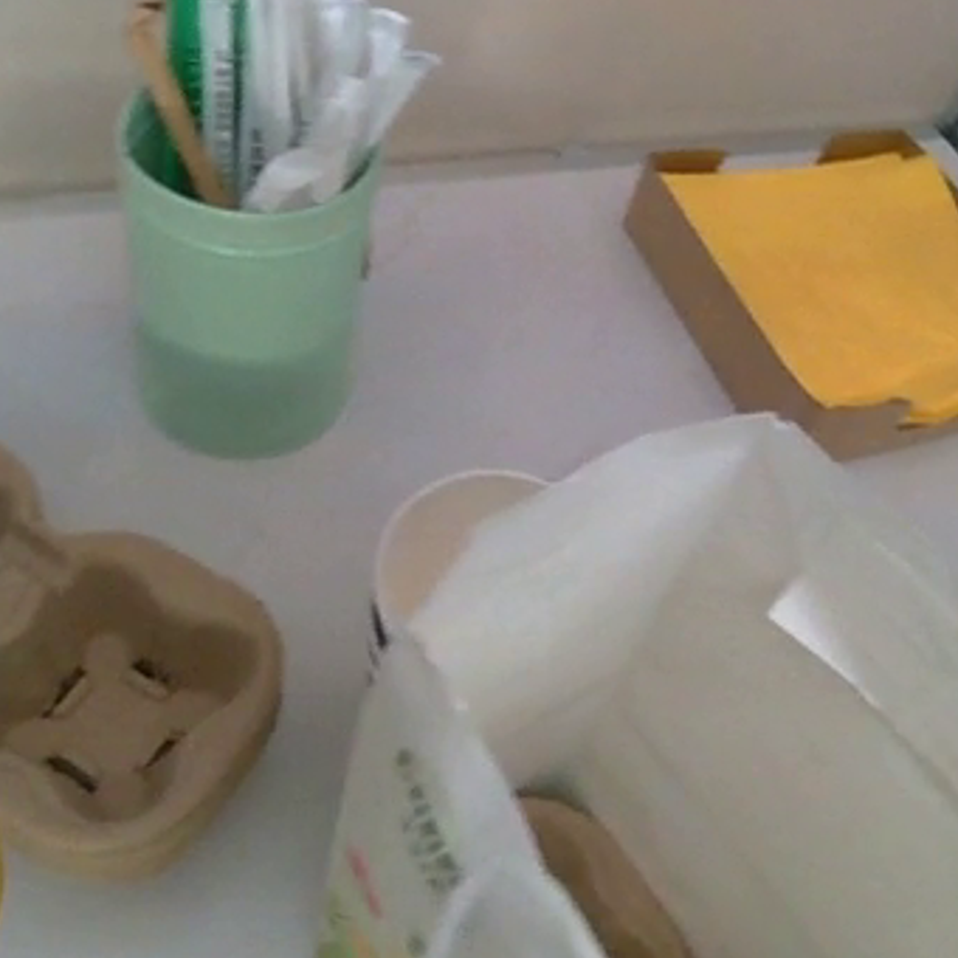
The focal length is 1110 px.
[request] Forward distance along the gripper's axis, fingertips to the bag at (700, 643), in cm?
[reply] 19.1 centimeters
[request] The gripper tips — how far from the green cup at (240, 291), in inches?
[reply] 15.2 inches
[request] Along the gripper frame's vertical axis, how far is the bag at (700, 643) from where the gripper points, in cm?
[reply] 12.6 centimeters down
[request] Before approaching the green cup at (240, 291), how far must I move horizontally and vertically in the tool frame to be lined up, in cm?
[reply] 12.1 centimeters left, 7.8 centimeters down
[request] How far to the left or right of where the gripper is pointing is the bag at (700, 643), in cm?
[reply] 4.6 centimeters right
